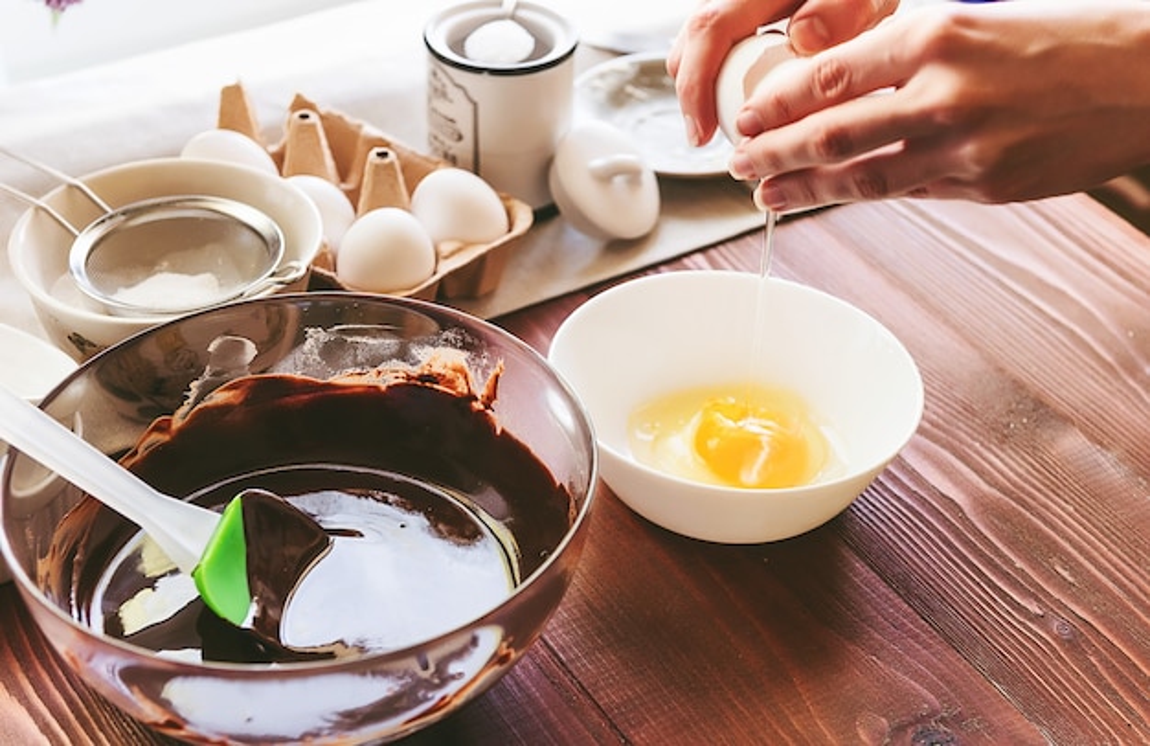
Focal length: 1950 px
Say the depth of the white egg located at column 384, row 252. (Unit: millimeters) The camera is 935 millimeters from the white egg located at column 384, row 252.
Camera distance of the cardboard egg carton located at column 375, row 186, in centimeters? Depth: 98.0 centimeters.
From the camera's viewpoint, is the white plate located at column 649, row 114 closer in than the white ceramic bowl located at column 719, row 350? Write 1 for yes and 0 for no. 0
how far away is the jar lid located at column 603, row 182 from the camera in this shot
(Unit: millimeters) The depth is 1007 millimeters.
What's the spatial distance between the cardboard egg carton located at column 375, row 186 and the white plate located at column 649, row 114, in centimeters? Best guess: 21.4 centimeters.
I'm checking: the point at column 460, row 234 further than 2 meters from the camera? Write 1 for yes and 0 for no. 0
